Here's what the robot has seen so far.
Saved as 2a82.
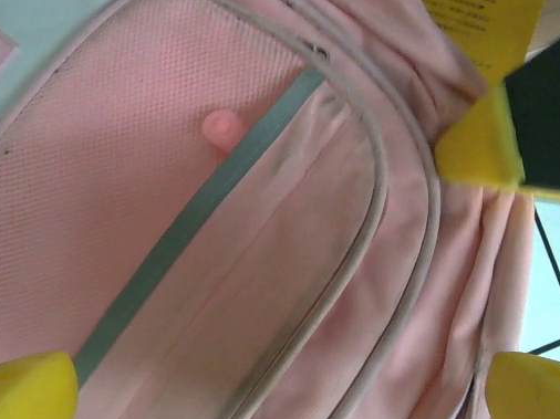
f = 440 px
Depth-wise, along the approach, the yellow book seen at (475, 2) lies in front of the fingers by 24 centimetres.
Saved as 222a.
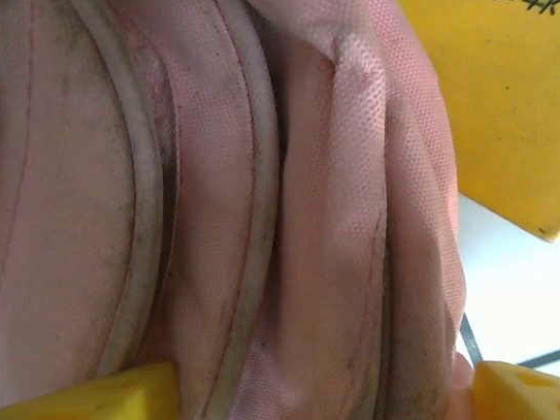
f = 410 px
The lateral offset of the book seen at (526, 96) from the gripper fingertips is 5 centimetres right.
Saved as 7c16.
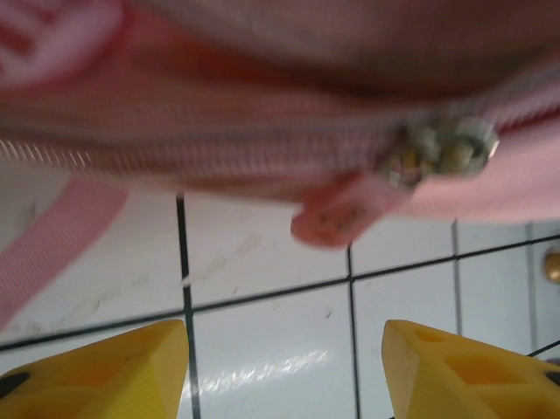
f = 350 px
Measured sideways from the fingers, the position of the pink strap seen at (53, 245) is 9 centimetres left.
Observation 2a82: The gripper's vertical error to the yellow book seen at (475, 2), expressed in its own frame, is 7 centimetres up.
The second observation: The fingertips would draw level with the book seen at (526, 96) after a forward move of 3 centimetres.
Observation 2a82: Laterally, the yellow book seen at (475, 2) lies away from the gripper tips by 13 centimetres right.
